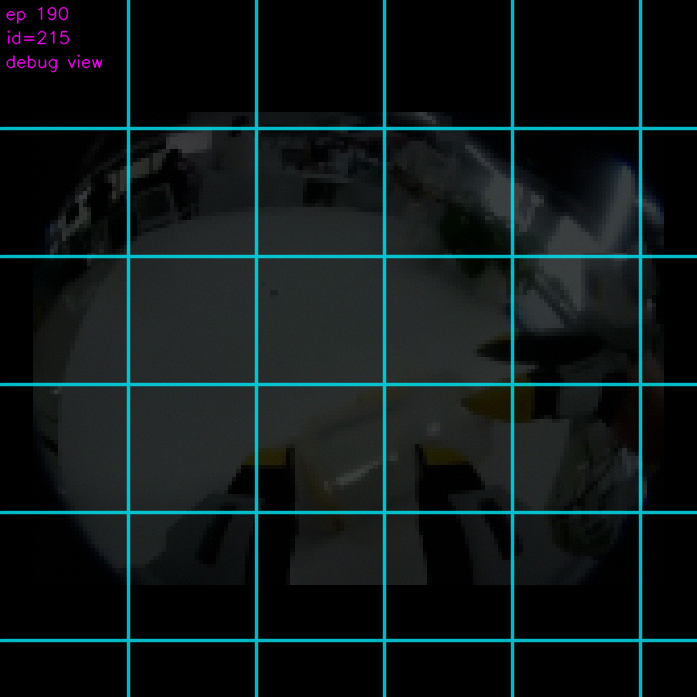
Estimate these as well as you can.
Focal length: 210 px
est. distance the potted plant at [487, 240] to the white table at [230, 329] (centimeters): 59.8
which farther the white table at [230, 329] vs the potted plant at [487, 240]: potted plant
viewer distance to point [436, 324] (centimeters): 38.6
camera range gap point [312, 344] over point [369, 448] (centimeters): 6.9
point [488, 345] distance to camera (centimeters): 18.3
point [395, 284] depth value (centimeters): 43.8
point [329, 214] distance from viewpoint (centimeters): 70.2
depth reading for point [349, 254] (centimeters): 48.3
